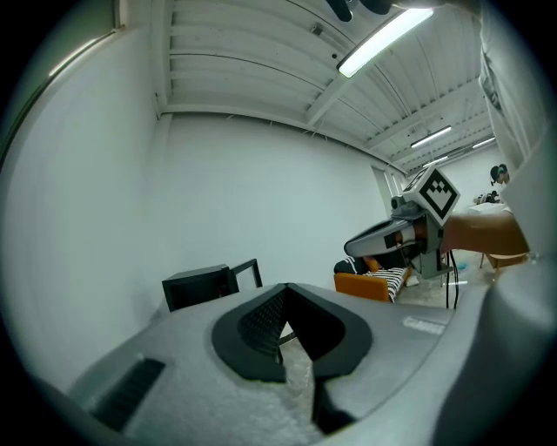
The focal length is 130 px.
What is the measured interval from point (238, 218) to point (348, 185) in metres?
1.922

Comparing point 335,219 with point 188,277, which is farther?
point 335,219

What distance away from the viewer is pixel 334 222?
69.34 inches

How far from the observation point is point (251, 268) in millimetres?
994

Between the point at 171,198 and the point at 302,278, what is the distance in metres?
1.521

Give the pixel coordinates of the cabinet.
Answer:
[199,283]

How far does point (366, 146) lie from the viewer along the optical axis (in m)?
2.509

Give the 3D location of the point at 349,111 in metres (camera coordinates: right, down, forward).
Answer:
(1.130, -1.814, 1.633)

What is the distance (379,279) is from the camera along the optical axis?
41.68 inches

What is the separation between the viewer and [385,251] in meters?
0.160

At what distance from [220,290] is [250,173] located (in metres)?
1.126

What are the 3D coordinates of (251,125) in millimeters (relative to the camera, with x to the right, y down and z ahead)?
(-370, -1250, 1460)

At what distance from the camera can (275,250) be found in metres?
1.301

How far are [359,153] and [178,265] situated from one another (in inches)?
149.30

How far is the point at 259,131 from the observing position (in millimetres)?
1490

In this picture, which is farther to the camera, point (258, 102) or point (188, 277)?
point (258, 102)

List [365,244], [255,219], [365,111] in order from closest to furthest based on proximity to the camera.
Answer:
[365,244], [255,219], [365,111]

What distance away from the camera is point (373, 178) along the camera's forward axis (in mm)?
2718
